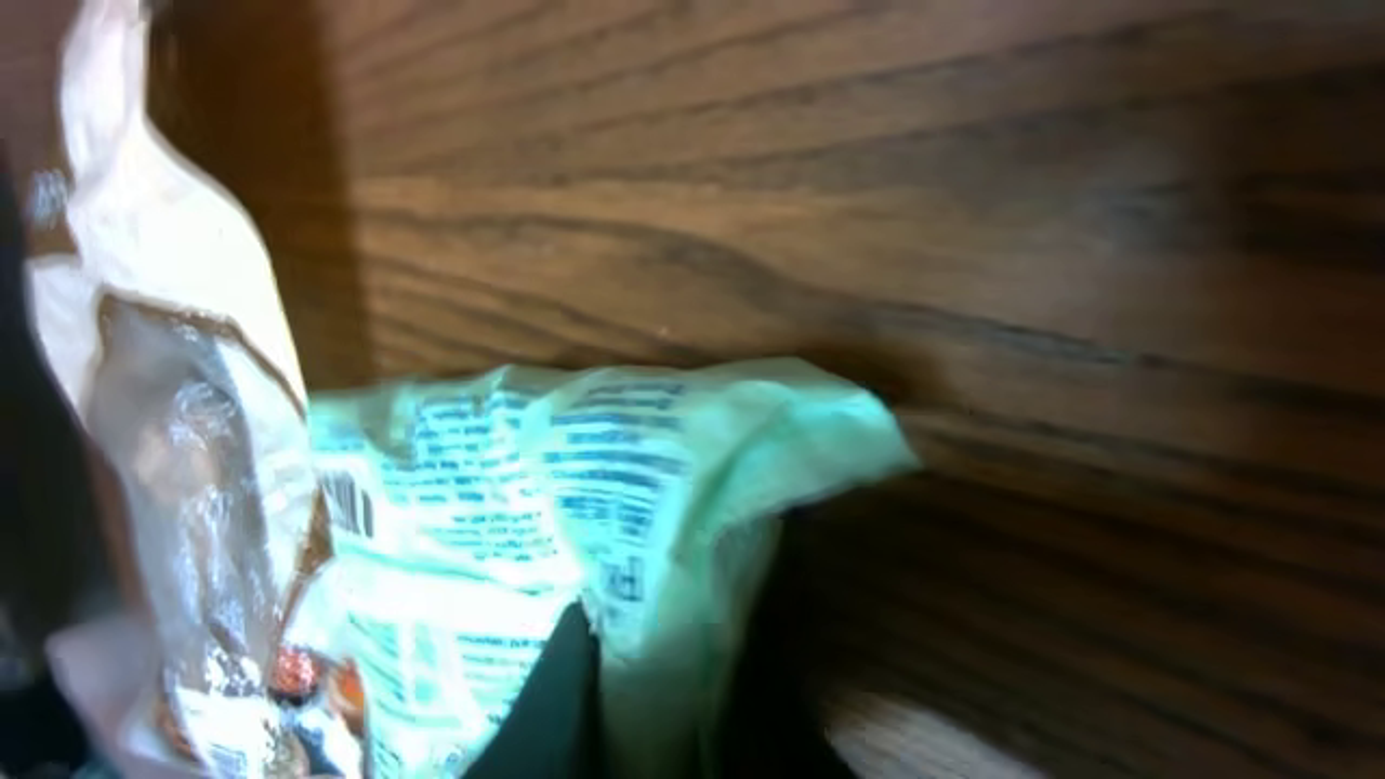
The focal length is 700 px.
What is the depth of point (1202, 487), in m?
0.065
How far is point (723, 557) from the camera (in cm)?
7.5
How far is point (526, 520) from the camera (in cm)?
10.2
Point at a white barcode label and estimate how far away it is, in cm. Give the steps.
Position in the image: (349, 498)
Edge pixels: (341, 473), (357, 533)
Apparent size = sqrt((357 - 341)^2 + (533 - 473)^2) = 62 px
Real size: about 1.1 cm
Depth = focal length * real size / apparent size = 700 * 1.1 / 62 = 12.4 cm
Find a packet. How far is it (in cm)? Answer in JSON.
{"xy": [161, 325], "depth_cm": 15.4}
